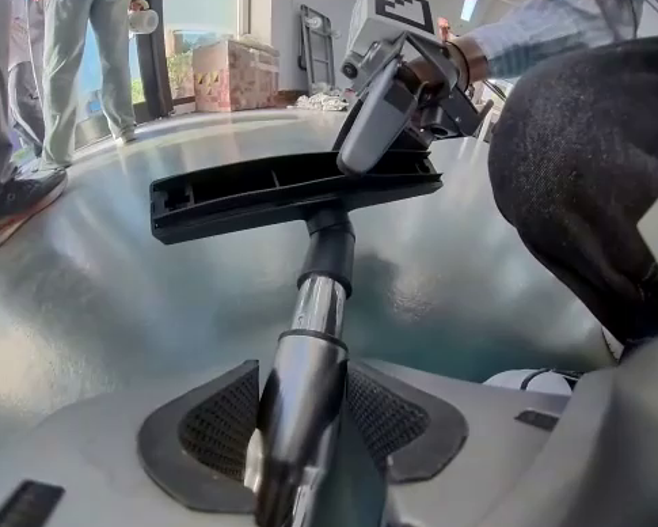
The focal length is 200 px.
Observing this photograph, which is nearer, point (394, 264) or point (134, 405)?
point (134, 405)

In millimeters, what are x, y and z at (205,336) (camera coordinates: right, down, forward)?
(-102, 62, 148)

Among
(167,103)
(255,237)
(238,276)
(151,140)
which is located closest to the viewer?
(238,276)

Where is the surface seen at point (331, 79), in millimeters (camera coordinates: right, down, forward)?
(96, -2154, 1939)

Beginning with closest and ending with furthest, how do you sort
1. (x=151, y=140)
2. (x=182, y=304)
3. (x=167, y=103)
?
(x=182, y=304) < (x=151, y=140) < (x=167, y=103)

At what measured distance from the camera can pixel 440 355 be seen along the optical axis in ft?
0.561

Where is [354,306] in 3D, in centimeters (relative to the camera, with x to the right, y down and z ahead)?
(2.5, 4.1, 19.6)

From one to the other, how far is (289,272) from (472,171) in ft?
2.554

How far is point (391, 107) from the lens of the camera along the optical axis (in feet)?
0.399

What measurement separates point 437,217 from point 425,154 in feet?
0.574

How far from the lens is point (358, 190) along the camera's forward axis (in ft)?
0.529

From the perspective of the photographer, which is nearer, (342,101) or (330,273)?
(330,273)

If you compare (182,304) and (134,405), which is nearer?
(134,405)

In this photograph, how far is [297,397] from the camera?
0.093 meters

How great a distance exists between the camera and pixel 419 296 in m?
0.215

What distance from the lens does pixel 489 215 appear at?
40.0cm

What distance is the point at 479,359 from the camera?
17.1cm

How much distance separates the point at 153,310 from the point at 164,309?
0.012m

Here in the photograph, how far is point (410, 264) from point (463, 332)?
0.321ft

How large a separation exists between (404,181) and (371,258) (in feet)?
0.323

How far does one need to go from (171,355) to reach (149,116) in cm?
173.5

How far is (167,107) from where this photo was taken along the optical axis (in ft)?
3.214

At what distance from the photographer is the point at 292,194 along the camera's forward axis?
0.461ft
